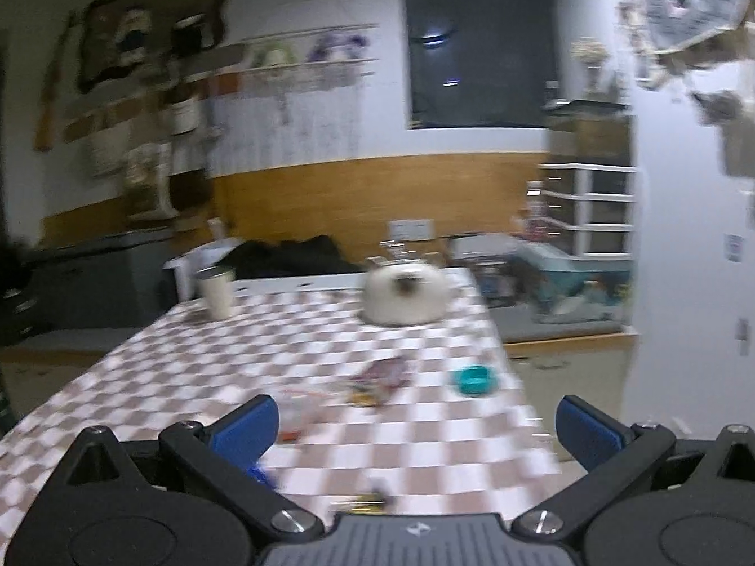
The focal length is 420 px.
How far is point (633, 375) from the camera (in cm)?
127.4
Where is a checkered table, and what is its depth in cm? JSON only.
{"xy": [136, 369], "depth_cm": 61.0}
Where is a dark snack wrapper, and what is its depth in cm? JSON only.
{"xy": [383, 378], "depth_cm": 50.9}
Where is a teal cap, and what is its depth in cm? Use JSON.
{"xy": [473, 379], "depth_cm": 54.7}
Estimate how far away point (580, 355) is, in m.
1.283
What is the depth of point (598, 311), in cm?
129.0
